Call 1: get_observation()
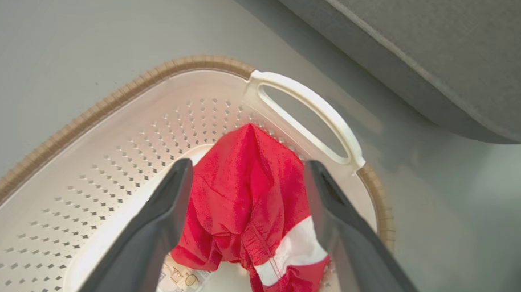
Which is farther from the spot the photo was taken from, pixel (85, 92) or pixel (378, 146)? Pixel (378, 146) is farther.
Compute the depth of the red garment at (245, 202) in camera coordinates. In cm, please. Estimated at 25.2 cm.
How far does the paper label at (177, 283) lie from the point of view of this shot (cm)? Somewhere near 29.6 cm.
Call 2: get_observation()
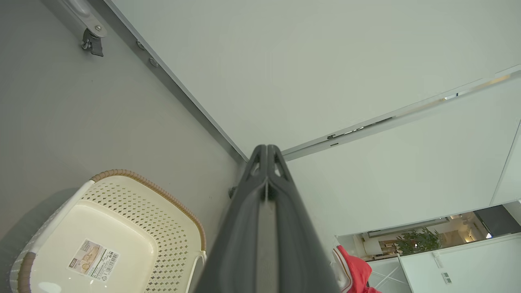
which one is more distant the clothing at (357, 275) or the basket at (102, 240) The clothing, by depth.
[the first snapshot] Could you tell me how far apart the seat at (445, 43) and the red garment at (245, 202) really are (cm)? The distance is about 24.3 cm.
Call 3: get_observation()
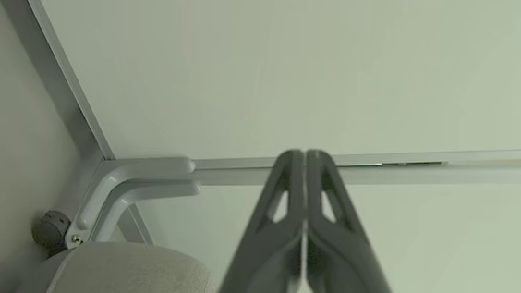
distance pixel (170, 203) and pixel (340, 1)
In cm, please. I'd say 55.1 cm.
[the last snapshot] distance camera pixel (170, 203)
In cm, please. Looks like 96.8 cm.
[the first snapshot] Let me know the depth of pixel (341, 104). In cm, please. Roughly 41.9 cm.
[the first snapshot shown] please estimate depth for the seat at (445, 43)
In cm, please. 27.8 cm or so.
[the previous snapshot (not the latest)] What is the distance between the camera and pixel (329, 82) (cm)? Roughly 68.3 cm from the viewpoint.
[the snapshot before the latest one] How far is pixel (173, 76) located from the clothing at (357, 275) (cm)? 83.4 cm or so.
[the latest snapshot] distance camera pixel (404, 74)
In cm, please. I'd say 71.5 cm.
